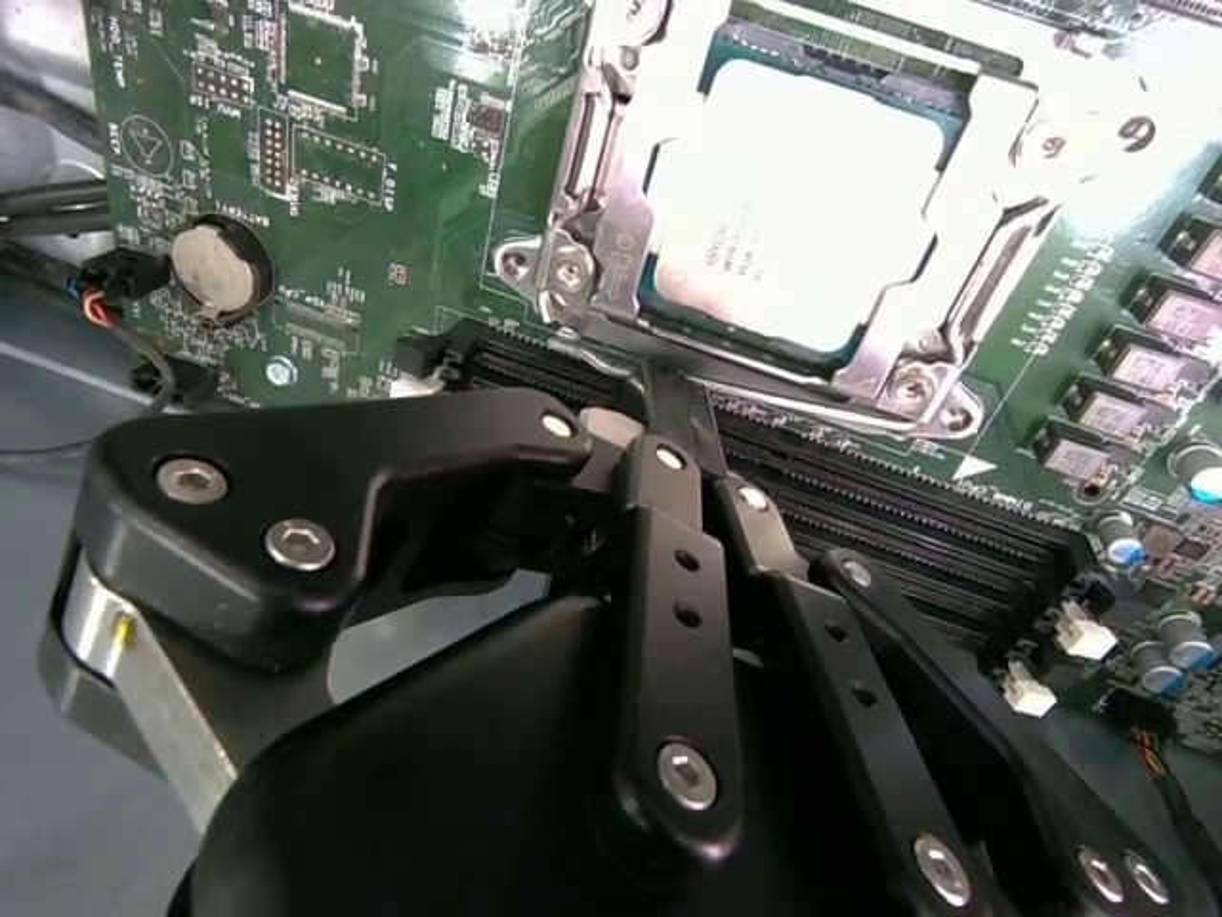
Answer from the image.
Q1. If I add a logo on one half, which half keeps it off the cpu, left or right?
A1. Left.

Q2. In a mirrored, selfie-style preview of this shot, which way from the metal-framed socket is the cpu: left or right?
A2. Left.

